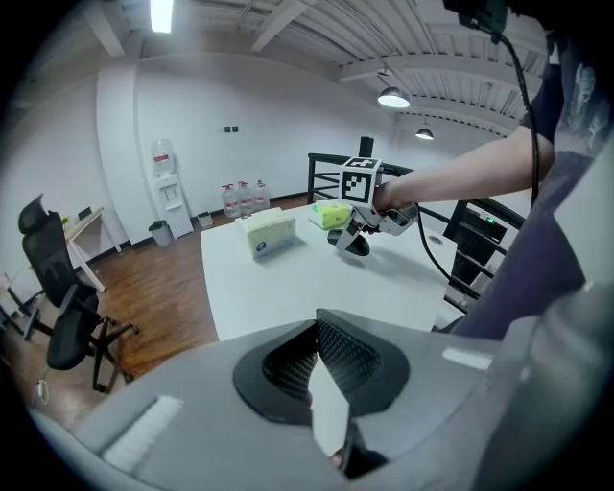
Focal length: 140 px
How far away does the dark mouse at x=354, y=245 sit from the point where this was shot?
a) 0.196 m b) 0.116 m c) 0.333 m

c

Depth of the spot at pixel x=177, y=279 from the viewer?
a) 1.098 m b) 0.649 m c) 1.855 m

a

Say how far the dark mouse at x=354, y=245 is from the spot at pixel x=177, y=279.
a) 1.085 m b) 1.622 m

b

what depth is the spot at pixel x=351, y=178 at
a) 0.417 m b) 0.237 m

b

How far does the spot at pixel x=249, y=269 lie from the point of view of this shot?
a) 0.575 m b) 0.313 m c) 0.171 m

b

between the spot at pixel x=235, y=135 and the spot at pixel x=430, y=144 which is further from camera
a) the spot at pixel x=235, y=135 b) the spot at pixel x=430, y=144

b

